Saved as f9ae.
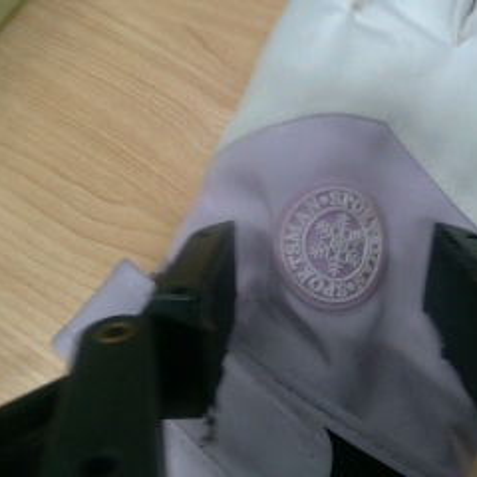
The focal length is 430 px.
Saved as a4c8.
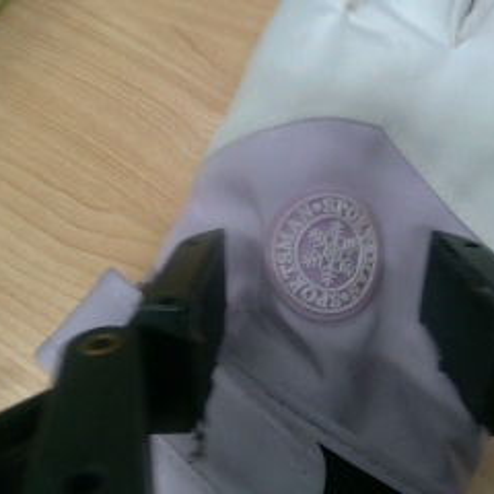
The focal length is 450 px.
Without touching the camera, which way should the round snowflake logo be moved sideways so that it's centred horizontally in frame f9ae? left
